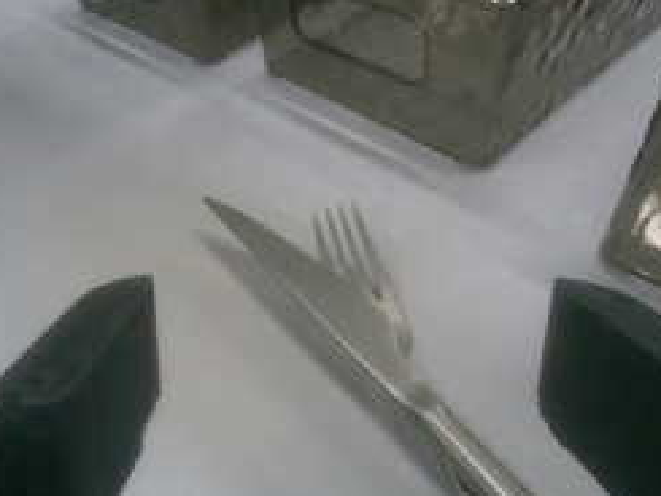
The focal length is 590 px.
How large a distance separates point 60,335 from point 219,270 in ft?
0.538

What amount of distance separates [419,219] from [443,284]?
1.45 inches

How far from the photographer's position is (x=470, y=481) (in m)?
0.169

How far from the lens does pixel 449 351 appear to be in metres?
0.209

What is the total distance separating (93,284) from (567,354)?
0.644 ft

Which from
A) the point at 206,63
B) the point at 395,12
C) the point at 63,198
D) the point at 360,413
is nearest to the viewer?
the point at 360,413

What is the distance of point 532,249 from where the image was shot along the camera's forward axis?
0.792 ft

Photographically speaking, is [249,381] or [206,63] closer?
[249,381]

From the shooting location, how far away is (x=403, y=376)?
0.189 m

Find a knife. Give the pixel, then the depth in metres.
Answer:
(330, 314), 0.206 metres

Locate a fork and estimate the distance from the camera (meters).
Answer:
[360,265], 0.238 meters

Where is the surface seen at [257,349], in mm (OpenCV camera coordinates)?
(-27, 37, 212)

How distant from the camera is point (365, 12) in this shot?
0.269 metres

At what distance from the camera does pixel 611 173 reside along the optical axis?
0.272 meters

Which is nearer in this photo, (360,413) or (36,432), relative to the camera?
(36,432)

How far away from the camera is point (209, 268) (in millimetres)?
241

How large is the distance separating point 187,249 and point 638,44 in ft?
0.924

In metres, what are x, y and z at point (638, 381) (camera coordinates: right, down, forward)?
(0.041, 0.018, 0.081)

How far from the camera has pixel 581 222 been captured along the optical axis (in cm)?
25.1
